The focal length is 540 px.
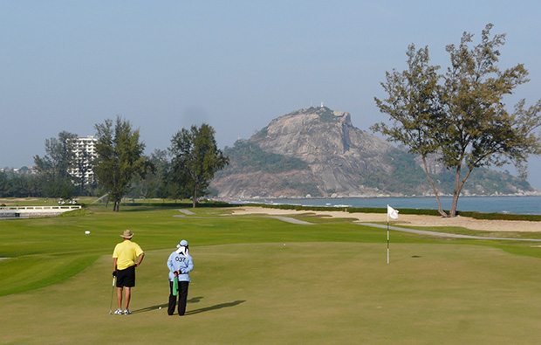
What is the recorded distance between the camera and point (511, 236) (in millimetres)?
51750

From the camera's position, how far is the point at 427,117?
76.9m

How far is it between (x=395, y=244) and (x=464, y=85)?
1766 inches

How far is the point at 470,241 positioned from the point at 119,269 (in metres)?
33.1

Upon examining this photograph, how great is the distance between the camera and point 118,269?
16.3 meters

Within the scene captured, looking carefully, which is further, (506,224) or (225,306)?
(506,224)

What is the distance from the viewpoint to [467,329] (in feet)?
41.5

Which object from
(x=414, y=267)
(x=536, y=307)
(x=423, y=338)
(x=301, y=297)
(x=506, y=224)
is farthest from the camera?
(x=506, y=224)

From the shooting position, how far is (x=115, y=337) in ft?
41.8

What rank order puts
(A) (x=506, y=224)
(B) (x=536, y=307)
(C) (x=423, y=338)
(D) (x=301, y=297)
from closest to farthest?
(C) (x=423, y=338) < (B) (x=536, y=307) < (D) (x=301, y=297) < (A) (x=506, y=224)

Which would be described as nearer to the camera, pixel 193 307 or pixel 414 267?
pixel 193 307

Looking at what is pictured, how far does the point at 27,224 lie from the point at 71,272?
48983mm

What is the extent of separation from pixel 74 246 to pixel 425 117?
178 ft

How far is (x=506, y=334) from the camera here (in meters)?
12.0

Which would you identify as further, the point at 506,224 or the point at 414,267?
the point at 506,224

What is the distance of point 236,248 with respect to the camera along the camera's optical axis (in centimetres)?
3312

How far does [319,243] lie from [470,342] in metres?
25.0

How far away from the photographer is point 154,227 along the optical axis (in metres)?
63.6

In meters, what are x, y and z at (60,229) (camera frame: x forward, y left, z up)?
(58.53, 22.55, -6.10)

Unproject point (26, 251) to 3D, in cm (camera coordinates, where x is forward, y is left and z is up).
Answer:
(3512, 1573, -506)

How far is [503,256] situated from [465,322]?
15.9 meters

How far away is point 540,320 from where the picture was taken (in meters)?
13.5

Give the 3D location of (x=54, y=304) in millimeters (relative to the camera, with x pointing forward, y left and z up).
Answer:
(17438, 6914, -4218)
